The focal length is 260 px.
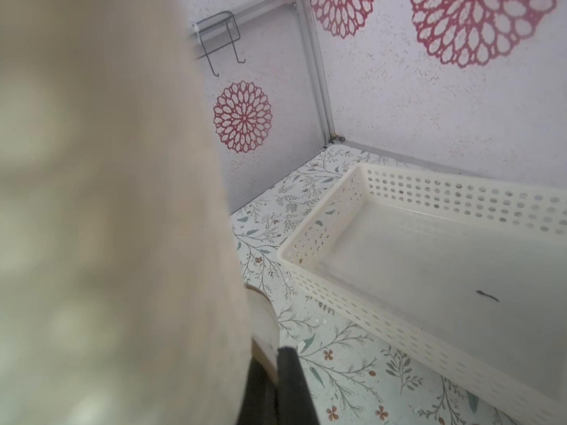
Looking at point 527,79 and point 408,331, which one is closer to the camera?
point 408,331

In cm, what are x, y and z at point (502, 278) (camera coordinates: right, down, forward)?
(29.0, 8.2, 35.6)

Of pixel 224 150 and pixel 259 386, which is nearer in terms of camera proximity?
pixel 259 386

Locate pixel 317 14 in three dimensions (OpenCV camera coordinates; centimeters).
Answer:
(8.4, -46.1, 65.8)

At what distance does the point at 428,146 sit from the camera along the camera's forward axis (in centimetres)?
60.0

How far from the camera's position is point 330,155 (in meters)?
0.747

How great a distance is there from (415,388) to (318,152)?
66.3 cm

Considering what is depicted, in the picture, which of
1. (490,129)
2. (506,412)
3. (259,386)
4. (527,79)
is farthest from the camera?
(490,129)

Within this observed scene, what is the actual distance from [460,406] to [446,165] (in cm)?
45.7

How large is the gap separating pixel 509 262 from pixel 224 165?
620 millimetres

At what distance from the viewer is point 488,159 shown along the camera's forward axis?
1.684 ft

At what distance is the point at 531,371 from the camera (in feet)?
0.919

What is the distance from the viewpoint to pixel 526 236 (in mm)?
383

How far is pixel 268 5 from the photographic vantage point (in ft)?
2.008

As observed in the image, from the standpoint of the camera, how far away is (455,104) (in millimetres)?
513

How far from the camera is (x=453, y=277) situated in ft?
1.240

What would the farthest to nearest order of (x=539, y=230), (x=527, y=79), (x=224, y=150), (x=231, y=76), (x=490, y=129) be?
(x=224, y=150)
(x=231, y=76)
(x=490, y=129)
(x=527, y=79)
(x=539, y=230)

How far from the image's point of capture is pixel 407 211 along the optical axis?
1.618 ft

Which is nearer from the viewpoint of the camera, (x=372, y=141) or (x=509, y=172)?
(x=509, y=172)

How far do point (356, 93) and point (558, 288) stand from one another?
542 millimetres

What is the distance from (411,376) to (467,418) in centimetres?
5.7

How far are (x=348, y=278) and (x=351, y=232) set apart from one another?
3.80 inches

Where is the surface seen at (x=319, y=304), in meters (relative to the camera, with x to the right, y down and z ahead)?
(0.057, 0.136, 0.415)
